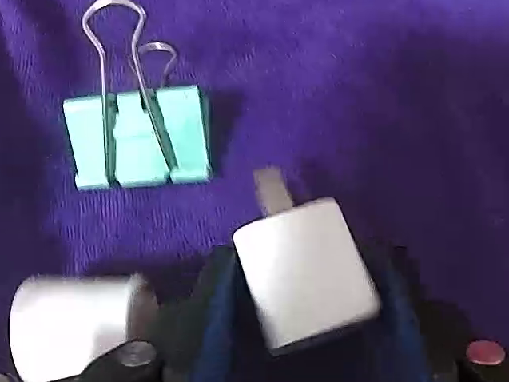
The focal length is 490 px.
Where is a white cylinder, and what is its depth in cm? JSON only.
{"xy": [73, 324], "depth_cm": 9.4}
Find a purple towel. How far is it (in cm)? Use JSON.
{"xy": [396, 27], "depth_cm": 17.0}
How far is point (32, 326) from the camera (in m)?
0.092
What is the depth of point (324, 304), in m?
0.100
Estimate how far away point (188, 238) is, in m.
0.132
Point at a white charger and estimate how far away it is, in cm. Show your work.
Position in the image: (306, 271)
Edge pixels: (243, 271), (350, 233)
Size in pixels = √((350 - 243)² + (271 - 233)²) = 114 px
Physical size ≈ 2.5 cm
Depth = focal length × physical size / size in pixels = 490 × 2.5 / 114 = 10.7 cm
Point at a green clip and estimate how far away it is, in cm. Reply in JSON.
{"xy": [137, 136], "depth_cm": 13.2}
